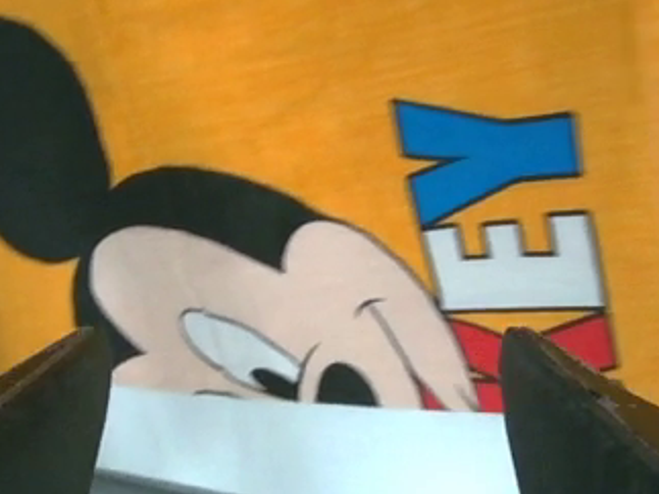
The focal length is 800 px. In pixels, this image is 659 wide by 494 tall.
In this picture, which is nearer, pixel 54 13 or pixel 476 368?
pixel 476 368

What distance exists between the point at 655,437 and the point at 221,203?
0.320 meters

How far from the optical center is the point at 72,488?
0.411 ft

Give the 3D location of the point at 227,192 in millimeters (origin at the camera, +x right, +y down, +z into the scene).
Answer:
(-50, -27, 393)

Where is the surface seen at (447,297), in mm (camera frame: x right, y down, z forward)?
(52, 22, 357)

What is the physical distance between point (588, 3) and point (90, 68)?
244mm

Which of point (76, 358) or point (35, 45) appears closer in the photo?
point (76, 358)

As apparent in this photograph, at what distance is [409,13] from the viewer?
31.3 cm

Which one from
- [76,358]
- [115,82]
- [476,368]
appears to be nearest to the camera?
[76,358]

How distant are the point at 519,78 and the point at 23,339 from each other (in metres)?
0.376

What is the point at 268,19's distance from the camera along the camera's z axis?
34.4cm

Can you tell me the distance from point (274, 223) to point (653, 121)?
0.178 m

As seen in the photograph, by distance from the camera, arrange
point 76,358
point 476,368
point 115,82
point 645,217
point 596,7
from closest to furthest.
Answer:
point 76,358 → point 596,7 → point 645,217 → point 476,368 → point 115,82

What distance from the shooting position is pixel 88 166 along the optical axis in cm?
43.2

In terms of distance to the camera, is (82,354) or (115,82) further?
(115,82)

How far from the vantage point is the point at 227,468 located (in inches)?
18.93

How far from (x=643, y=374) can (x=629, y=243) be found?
0.189ft

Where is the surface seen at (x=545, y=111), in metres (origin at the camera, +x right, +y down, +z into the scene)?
(0.082, -0.052, 0.303)

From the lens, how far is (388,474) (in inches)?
16.50

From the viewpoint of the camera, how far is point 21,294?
506 mm

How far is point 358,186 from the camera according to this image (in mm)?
356

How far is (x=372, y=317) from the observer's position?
38.2 cm

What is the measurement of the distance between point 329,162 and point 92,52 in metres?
0.138
